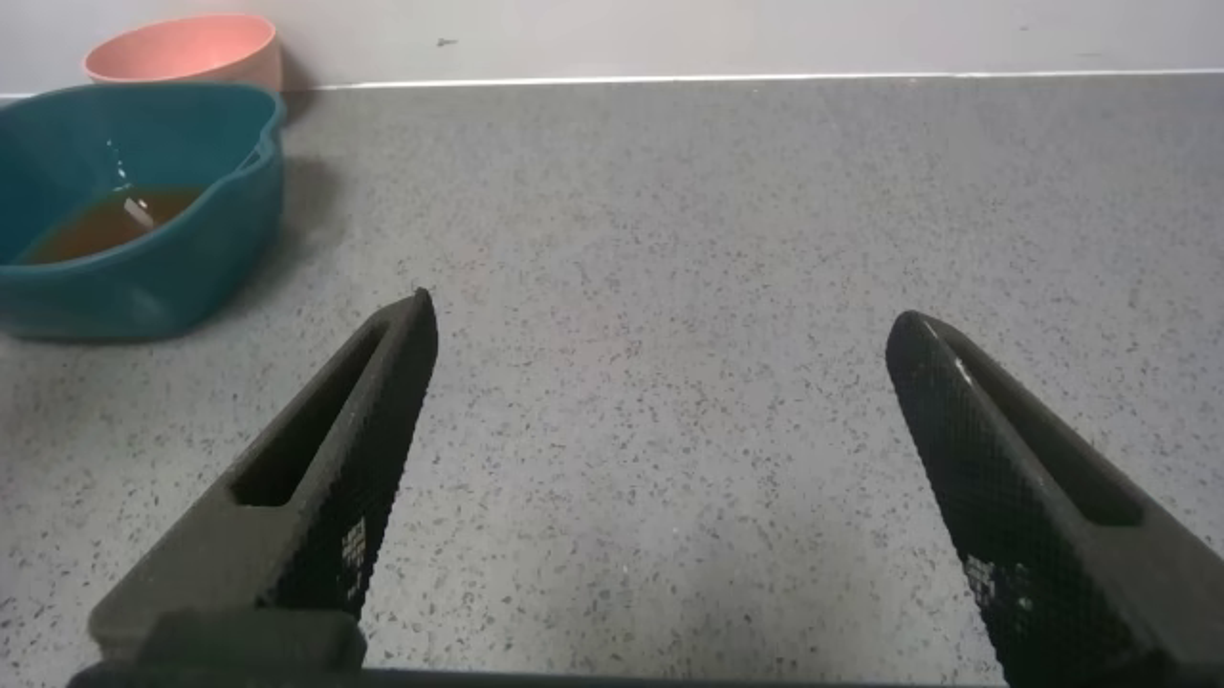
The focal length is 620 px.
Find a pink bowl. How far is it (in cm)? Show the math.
Location: (182, 48)
Opposite edges: (101, 44), (280, 52)
Span in pixels = sqrt((280 - 101)**2 + (52 - 44)**2) = 179 px
Physical span ~ 15.4 cm
Depth = focal length * physical span / span in pixels = 620 * 15.4 / 179 = 53.3 cm
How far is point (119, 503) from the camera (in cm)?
29.3
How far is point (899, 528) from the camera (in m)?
0.272
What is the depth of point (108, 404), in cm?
33.7
